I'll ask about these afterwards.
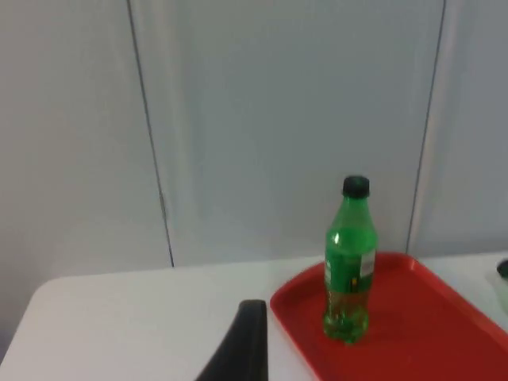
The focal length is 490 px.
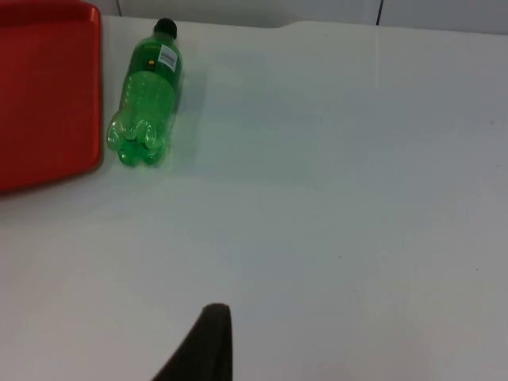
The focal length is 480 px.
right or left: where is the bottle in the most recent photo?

Left

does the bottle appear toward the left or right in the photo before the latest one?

Right

